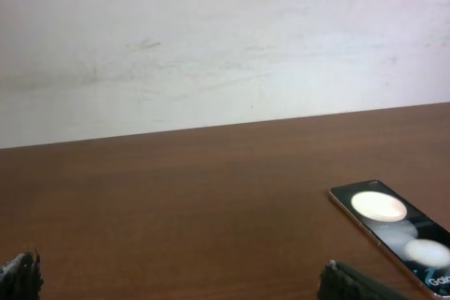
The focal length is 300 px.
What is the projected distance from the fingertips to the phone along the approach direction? It's 14.1 cm.
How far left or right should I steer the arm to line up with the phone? 24.0 cm to the right or so.
